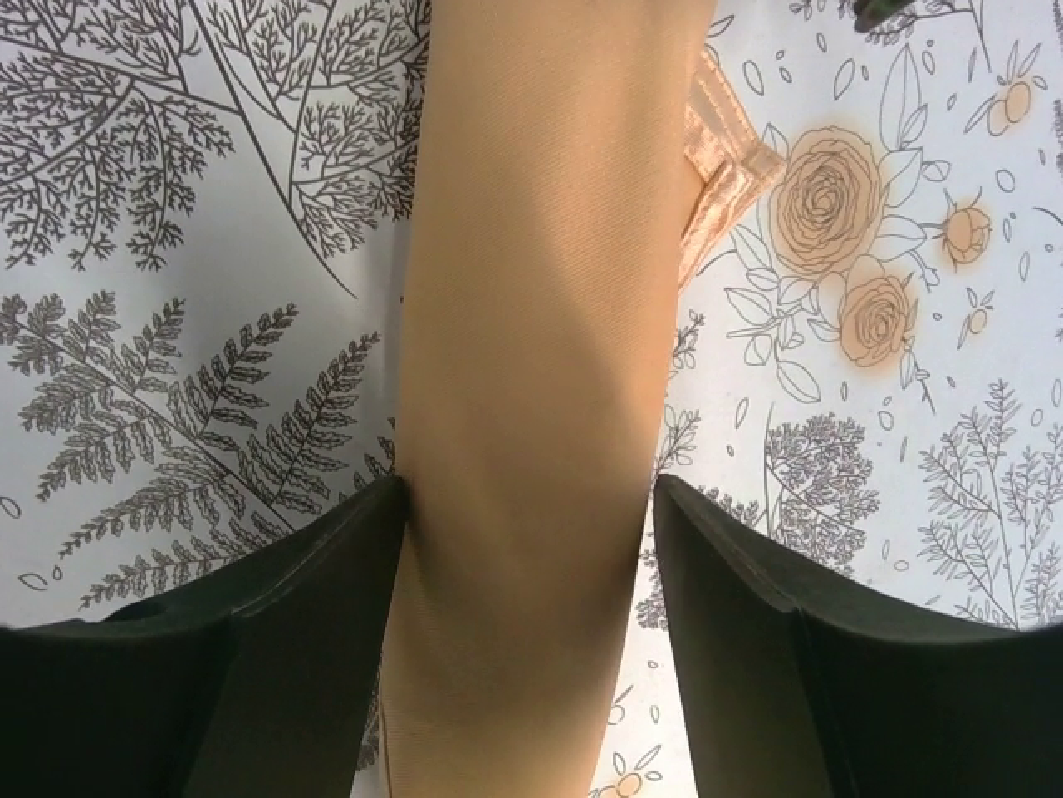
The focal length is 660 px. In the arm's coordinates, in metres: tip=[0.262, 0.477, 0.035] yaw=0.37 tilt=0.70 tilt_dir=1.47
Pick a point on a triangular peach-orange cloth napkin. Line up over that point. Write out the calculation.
Triangular peach-orange cloth napkin: at (558, 198)
Where the gripper would land: (526, 490)
Offset right in the picture ≈ 0.003 m
Offset up in the picture ≈ 0.063 m
Picture right, in the arm's axes = (cos(yaw), sin(yaw)) = (cos(0.37), sin(0.37)) = (0.932, 0.362)
Picture up, in the arm's axes = (-sin(yaw), cos(yaw)) = (-0.362, 0.932)
Move = offset right * picture right + offset up * picture up = 0.003 * (0.932, 0.362) + 0.063 * (-0.362, 0.932) = (-0.020, 0.060) m
Target = tip + move = (0.262, 0.477) + (-0.020, 0.060) = (0.242, 0.537) m
Length of the move = sqrt((-0.020)^2 + 0.060^2) = 0.063 m
Lined up already (within 0.02 m)? 0.063 >= 0.02, so no
